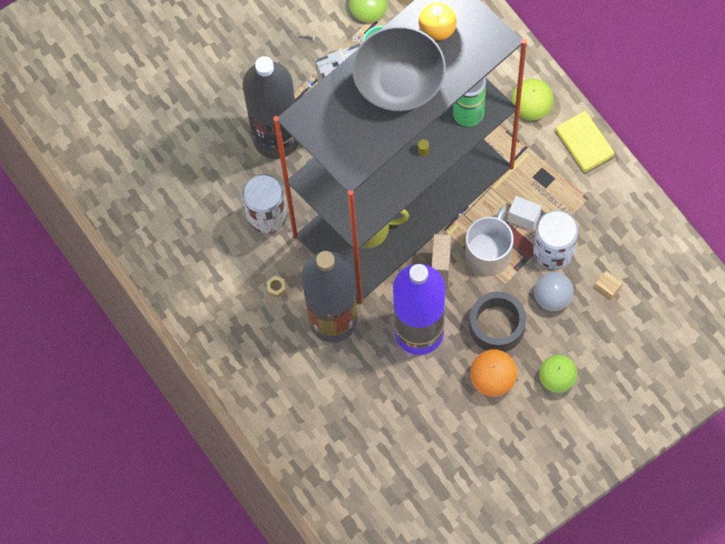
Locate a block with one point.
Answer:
[608, 285]

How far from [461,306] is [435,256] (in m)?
0.122

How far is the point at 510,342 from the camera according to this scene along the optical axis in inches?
145.17

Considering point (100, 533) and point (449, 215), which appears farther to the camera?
point (100, 533)

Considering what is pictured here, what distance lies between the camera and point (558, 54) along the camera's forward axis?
4.628 meters

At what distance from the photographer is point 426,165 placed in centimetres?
356.8

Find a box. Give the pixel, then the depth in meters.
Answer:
[442,256], 3.695 meters

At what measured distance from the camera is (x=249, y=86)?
11.953 feet

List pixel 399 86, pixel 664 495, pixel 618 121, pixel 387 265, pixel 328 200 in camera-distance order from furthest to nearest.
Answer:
pixel 618 121 > pixel 664 495 > pixel 387 265 > pixel 328 200 > pixel 399 86

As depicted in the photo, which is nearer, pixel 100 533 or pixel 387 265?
pixel 387 265

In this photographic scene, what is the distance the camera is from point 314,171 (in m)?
3.570

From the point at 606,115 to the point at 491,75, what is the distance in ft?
2.363

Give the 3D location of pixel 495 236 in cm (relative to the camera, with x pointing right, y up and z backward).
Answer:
(24.1, 6.5, -380.1)

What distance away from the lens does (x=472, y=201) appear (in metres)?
3.826

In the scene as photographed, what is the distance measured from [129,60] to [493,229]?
0.766m

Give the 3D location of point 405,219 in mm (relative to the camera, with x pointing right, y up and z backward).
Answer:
(77, 93, -3761)

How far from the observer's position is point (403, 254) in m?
3.789

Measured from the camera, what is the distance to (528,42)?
393.7 cm

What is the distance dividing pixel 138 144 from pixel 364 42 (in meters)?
0.722
